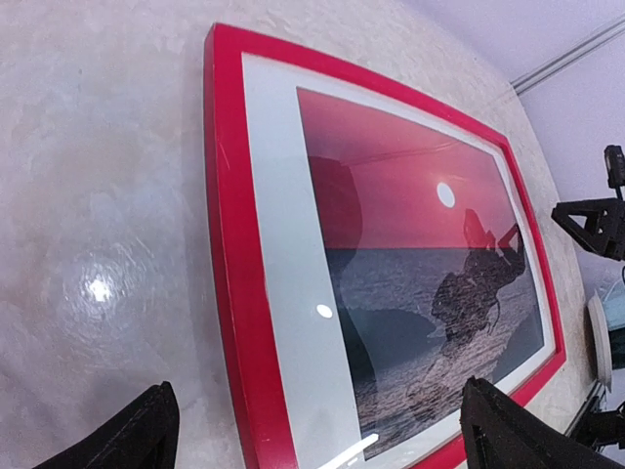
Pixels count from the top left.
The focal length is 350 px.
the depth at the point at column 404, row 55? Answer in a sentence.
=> From the viewpoint of this photo, the point at column 404, row 55 is 38.7 cm away.
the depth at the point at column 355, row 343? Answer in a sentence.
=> From the viewpoint of this photo, the point at column 355, row 343 is 20.1 cm away.
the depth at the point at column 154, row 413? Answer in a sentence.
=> From the viewpoint of this photo, the point at column 154, row 413 is 8.0 cm away.
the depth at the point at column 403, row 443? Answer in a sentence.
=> From the viewpoint of this photo, the point at column 403, row 443 is 19.5 cm away.
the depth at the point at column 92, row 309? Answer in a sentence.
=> From the viewpoint of this photo, the point at column 92, row 309 is 13.4 cm away.
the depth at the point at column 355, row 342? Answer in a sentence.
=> From the viewpoint of this photo, the point at column 355, row 342 is 20.1 cm away.
